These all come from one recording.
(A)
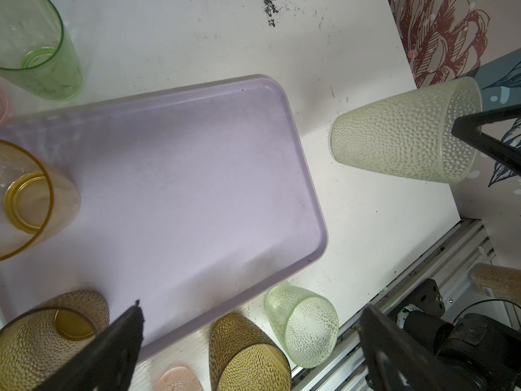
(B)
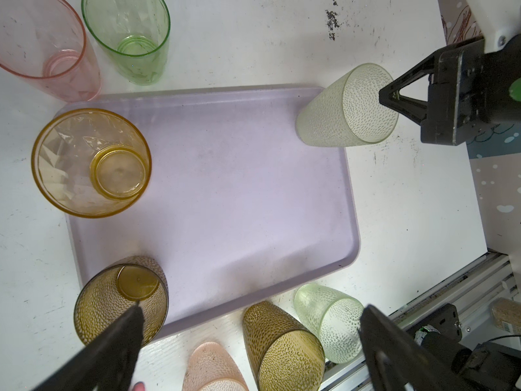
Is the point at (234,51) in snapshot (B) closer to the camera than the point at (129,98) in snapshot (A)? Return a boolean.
False
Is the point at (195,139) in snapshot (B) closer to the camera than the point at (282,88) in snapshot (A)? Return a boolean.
True
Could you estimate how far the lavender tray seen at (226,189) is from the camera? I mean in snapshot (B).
29.9 centimeters.
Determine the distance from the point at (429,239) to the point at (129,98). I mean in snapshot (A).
57.6 centimeters.
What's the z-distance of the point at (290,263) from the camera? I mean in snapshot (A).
33.4 centimeters.
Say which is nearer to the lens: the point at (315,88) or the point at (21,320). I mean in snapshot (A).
The point at (21,320).
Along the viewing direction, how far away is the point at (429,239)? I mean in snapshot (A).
46.2 centimeters.
